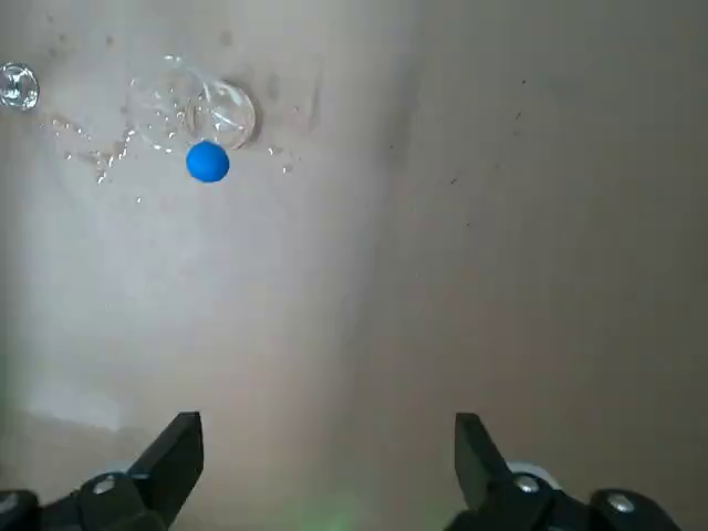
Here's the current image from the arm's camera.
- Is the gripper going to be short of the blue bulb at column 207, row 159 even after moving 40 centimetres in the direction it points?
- No
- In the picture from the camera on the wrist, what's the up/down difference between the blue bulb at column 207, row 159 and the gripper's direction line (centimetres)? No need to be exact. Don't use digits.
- Up by twelve centimetres
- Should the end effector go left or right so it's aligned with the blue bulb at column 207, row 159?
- Left
